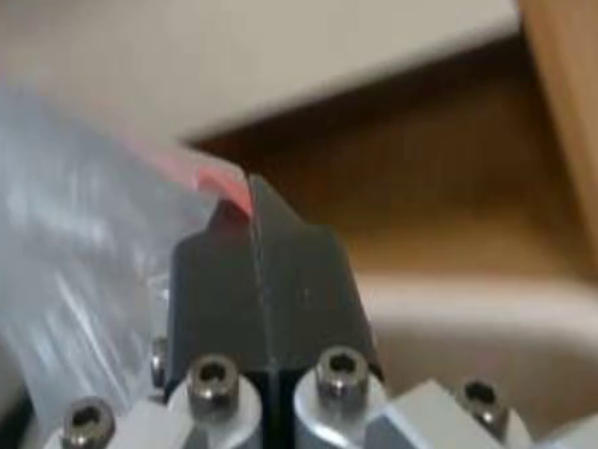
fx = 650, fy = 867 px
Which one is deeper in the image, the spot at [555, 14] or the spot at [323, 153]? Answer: the spot at [323, 153]
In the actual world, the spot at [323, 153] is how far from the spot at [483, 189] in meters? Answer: around 0.181 meters
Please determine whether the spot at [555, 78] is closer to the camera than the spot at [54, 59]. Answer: yes
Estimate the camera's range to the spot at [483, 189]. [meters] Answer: around 0.605 meters
